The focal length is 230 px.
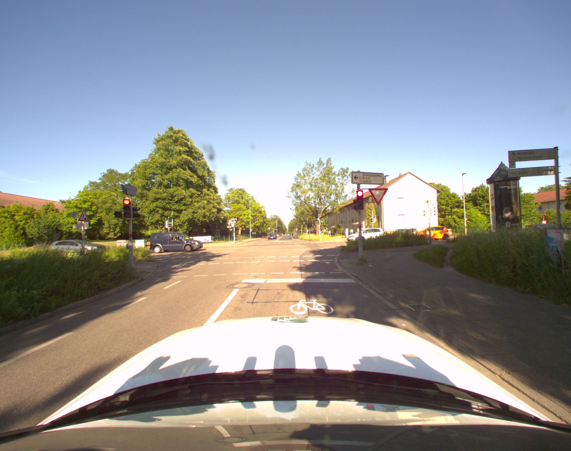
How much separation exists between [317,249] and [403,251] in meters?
7.42

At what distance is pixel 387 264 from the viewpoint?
8.89m

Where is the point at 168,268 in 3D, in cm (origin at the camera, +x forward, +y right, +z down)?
(1070, -549, 198)

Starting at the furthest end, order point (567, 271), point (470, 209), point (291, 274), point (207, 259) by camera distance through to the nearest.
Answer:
point (470, 209)
point (207, 259)
point (291, 274)
point (567, 271)

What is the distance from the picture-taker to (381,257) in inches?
407

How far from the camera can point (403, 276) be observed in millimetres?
6750

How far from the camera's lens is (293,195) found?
3955 centimetres

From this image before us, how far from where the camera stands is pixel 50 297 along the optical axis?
16.2 ft

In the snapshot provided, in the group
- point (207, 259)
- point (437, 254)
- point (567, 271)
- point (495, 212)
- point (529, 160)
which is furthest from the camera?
point (495, 212)

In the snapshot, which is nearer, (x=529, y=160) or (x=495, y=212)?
(x=529, y=160)

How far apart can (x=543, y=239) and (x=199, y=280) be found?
364 inches

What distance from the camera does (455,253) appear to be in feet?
26.3

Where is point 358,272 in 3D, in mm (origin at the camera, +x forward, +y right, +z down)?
(7947, 2532, 1605)

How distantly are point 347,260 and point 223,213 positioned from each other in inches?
936

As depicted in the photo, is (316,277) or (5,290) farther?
(316,277)

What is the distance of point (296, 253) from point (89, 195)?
137 ft

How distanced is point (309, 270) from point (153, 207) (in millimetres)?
26749

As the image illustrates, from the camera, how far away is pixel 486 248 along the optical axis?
5.87 meters

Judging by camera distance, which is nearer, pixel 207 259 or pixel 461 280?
pixel 461 280

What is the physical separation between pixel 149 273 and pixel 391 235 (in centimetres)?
1367

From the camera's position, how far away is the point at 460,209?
3370 cm

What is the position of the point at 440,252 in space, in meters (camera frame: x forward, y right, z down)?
(9.79, 6.66, 1.14)

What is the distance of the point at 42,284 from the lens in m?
4.95
